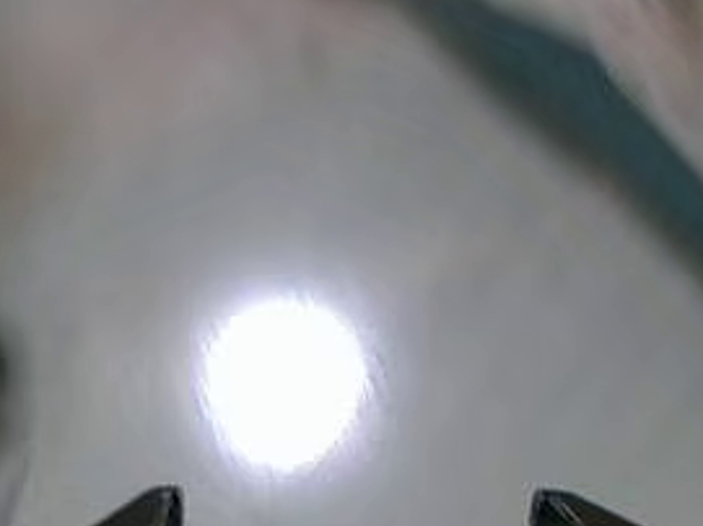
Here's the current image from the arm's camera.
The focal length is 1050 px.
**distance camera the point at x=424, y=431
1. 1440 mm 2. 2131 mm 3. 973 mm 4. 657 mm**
4

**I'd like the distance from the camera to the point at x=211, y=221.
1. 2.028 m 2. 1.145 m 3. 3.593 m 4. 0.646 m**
4

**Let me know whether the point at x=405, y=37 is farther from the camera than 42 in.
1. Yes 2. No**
2

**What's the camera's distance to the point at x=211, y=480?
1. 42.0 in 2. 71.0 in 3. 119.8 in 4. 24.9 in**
4

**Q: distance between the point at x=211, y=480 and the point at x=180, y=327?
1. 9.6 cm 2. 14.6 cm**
1

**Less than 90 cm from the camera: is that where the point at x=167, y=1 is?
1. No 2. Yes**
2

